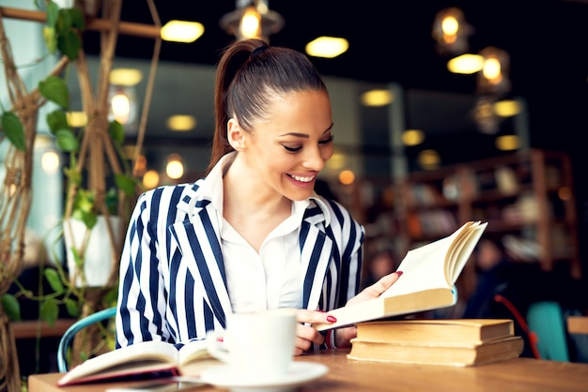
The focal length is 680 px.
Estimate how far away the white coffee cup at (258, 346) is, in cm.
91.5
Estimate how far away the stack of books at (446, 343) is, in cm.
114.7
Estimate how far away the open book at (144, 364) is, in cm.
106.5
